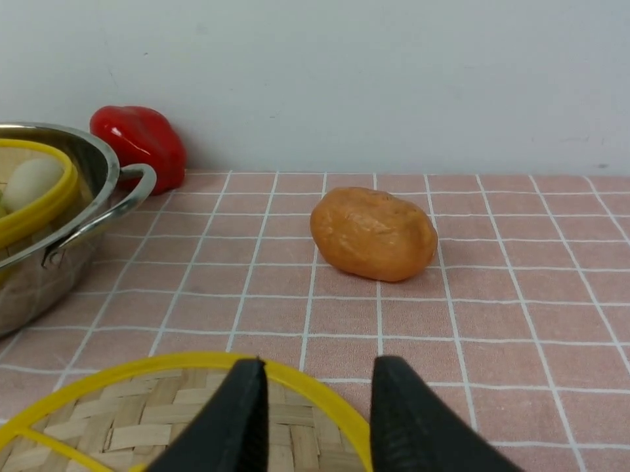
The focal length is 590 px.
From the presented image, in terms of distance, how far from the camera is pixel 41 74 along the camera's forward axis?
0.589 meters

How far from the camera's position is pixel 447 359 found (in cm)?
36.3

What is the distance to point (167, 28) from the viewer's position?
550 mm

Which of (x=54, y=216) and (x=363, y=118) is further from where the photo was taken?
(x=363, y=118)

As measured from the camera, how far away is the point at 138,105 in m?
0.592

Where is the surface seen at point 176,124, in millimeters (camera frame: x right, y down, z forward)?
(-140, -112, 598)

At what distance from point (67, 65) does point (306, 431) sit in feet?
1.481

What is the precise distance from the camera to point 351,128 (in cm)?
57.6

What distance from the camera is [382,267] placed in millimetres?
412

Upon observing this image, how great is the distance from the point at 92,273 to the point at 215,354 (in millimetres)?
156

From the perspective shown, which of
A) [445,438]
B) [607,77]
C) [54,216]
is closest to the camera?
[445,438]

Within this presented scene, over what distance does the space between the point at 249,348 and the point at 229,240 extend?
13.7 cm

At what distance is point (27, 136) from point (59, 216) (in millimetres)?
154

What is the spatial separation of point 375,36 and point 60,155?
0.931ft

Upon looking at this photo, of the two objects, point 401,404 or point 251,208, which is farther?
point 251,208

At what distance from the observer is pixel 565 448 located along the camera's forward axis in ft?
1.001

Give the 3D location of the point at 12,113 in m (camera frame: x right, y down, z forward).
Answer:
(-0.314, -0.127, 0.615)

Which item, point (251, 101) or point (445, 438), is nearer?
point (445, 438)

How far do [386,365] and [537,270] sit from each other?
363 mm

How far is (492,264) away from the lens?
0.449m

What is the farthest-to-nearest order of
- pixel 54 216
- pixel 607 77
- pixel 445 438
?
pixel 607 77 > pixel 54 216 > pixel 445 438

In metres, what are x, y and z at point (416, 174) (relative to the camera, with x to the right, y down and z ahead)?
(0.098, -0.060, 0.582)

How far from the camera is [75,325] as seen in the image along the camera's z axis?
0.407 m
